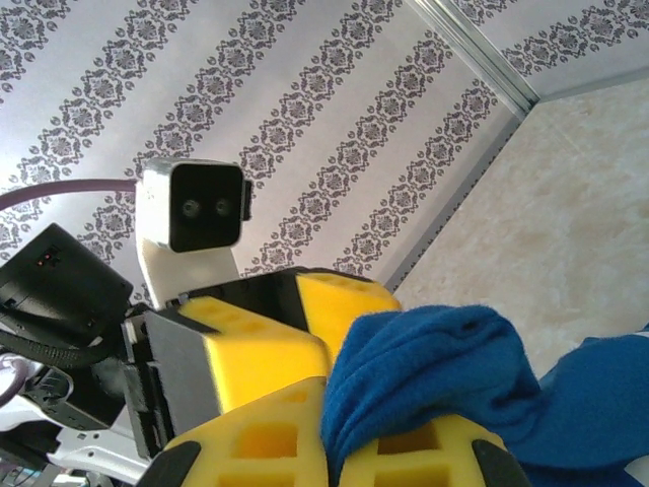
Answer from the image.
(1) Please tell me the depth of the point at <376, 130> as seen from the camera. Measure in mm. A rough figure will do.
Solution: 760 mm
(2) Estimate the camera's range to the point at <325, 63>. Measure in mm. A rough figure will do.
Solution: 718 mm
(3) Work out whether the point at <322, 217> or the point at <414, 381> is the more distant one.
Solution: The point at <322, 217>
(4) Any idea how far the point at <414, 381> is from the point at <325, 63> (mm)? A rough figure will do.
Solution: 742 mm
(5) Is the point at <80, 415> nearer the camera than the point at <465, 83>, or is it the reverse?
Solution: The point at <80, 415>
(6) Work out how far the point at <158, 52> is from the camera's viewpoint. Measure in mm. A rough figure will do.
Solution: 660 mm
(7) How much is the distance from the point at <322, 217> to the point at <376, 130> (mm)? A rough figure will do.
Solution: 195 mm
